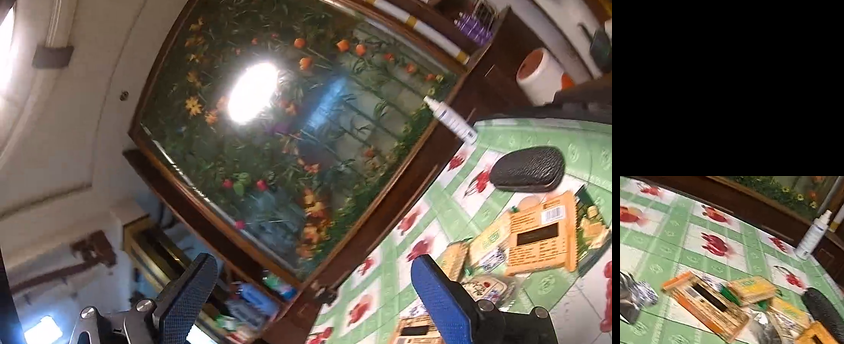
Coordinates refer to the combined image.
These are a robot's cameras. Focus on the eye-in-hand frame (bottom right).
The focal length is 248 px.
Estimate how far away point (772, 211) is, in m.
1.347
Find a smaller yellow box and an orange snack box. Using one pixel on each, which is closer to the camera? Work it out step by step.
Smaller yellow box: at (751, 290), depth ~ 38.7 cm
Orange snack box: at (711, 306), depth ~ 33.2 cm
Compare the depths: 33.2 < 38.7
Closer: orange snack box
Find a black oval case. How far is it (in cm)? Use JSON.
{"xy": [827, 316], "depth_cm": 43.0}
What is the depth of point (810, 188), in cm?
132.9
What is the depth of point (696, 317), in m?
0.333
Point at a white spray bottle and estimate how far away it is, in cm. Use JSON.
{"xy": [813, 234], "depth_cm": 66.2}
